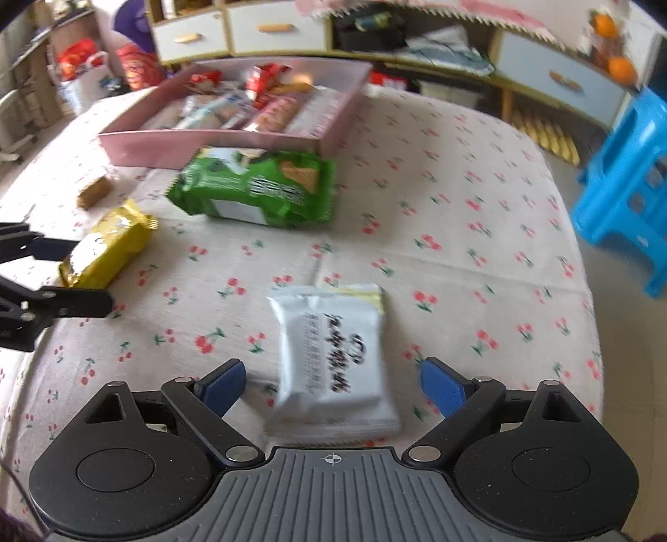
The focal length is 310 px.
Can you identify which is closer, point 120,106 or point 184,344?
point 184,344

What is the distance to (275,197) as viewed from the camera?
17.8cm

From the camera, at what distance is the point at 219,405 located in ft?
0.326

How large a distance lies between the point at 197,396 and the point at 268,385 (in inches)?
2.64

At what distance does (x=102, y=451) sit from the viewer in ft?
0.152

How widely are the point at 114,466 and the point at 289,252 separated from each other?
6.54 inches

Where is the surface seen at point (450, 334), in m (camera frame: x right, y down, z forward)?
(0.065, 0.027, 0.166)

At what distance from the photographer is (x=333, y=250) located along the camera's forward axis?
0.199 metres

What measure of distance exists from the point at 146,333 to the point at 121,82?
72.56 inches

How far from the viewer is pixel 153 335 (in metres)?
0.165

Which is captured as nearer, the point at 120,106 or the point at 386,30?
the point at 120,106

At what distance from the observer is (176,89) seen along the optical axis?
0.314 metres

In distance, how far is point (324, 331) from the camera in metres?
0.154

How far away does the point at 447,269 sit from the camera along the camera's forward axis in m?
0.190

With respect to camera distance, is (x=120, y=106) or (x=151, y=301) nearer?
(x=151, y=301)

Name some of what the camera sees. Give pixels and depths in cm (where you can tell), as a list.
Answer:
- white packet (333, 355): 14.8 cm
- yellow packet (109, 249): 17.2 cm
- blue plastic stool (625, 187)

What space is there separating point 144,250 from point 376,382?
0.188 m

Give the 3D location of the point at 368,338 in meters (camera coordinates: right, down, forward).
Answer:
(0.017, 0.025, 0.154)
